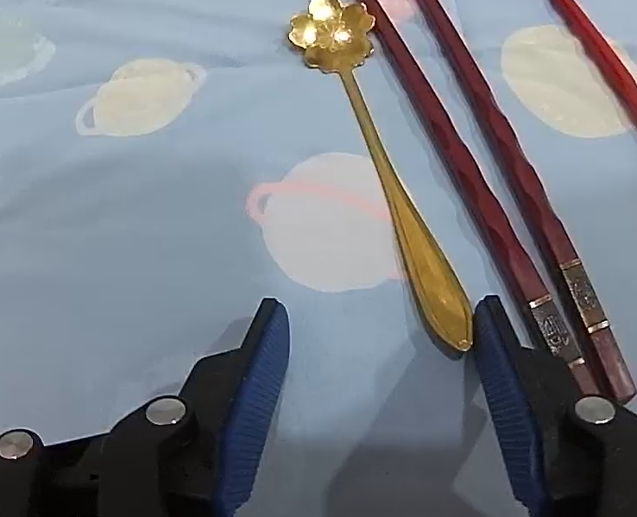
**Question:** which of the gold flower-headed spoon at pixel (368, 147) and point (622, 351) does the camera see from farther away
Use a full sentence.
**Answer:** Between the gold flower-headed spoon at pixel (368, 147) and point (622, 351), the more distant from the lens is the gold flower-headed spoon at pixel (368, 147).

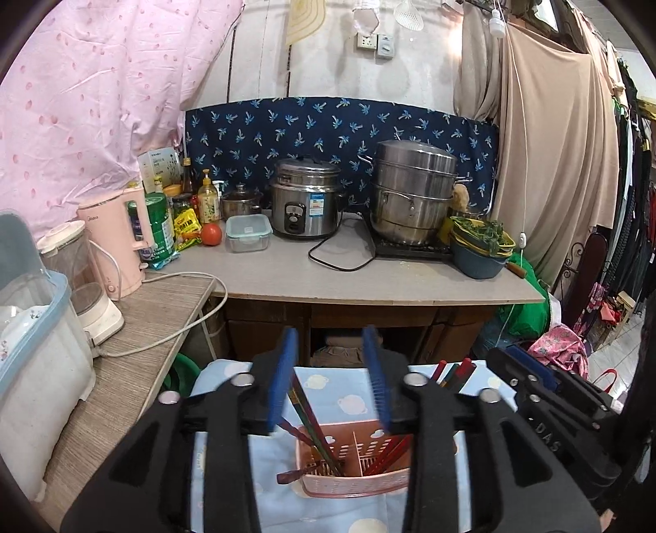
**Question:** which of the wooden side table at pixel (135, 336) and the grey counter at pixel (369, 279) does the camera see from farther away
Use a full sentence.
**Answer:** Between the wooden side table at pixel (135, 336) and the grey counter at pixel (369, 279), the more distant from the lens is the grey counter.

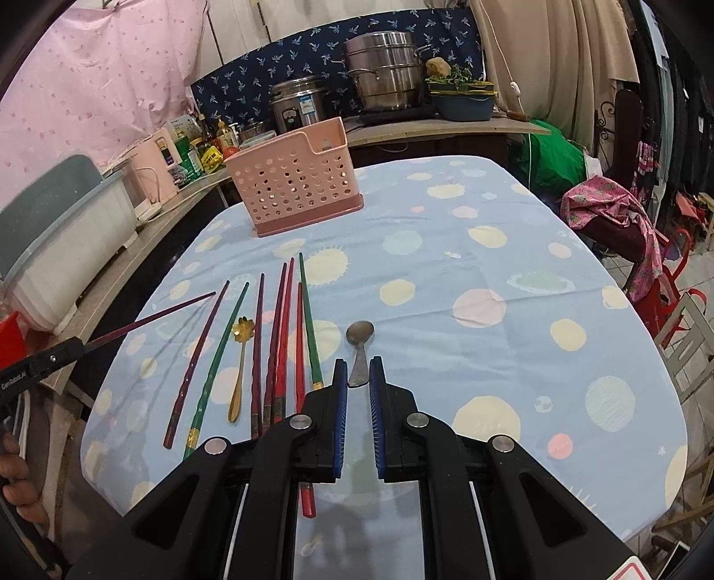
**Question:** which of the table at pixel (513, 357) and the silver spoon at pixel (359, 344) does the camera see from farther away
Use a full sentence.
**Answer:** Between the table at pixel (513, 357) and the silver spoon at pixel (359, 344), the more distant from the lens is the silver spoon.

